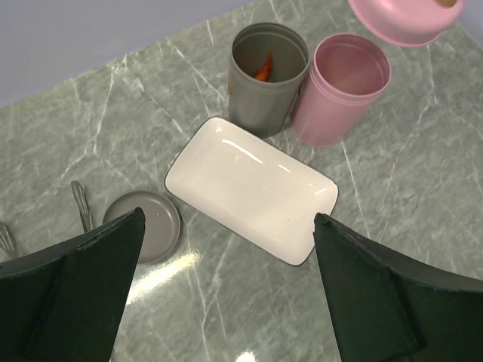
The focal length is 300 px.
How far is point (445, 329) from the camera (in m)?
0.056
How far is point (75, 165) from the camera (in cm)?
48.6
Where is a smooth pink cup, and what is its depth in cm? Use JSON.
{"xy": [349, 72], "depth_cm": 45.8}
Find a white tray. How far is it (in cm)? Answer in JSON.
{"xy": [260, 192], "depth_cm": 48.2}
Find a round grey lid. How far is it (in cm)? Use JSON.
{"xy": [163, 224], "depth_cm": 46.0}
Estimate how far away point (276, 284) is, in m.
0.451
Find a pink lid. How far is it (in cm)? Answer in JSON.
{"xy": [408, 23], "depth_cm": 23.4}
